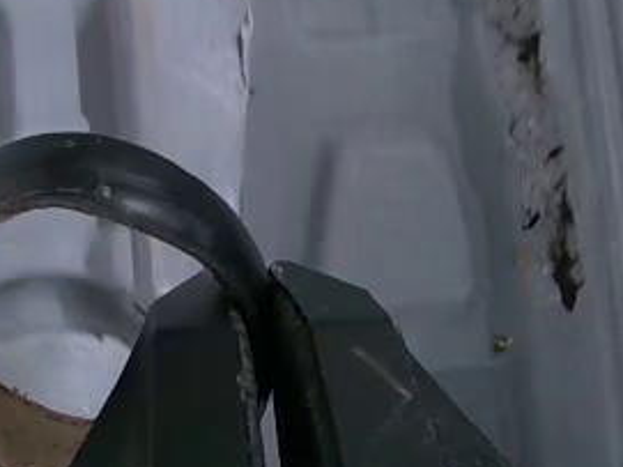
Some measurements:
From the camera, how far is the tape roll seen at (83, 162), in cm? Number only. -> 7.6
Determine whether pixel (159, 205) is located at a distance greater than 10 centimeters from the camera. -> No
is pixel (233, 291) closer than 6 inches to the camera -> Yes
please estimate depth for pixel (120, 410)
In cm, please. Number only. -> 7.2
